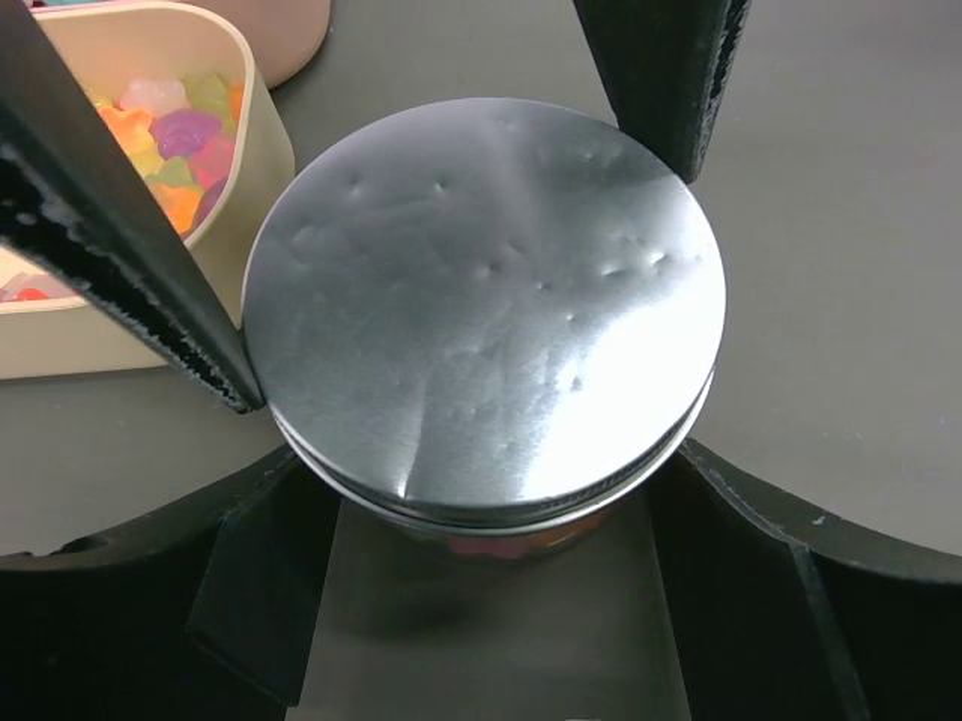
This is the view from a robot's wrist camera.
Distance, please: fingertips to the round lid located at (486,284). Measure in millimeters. approx. 64 millimeters
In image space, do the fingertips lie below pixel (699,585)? no
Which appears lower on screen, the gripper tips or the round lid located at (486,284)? the gripper tips
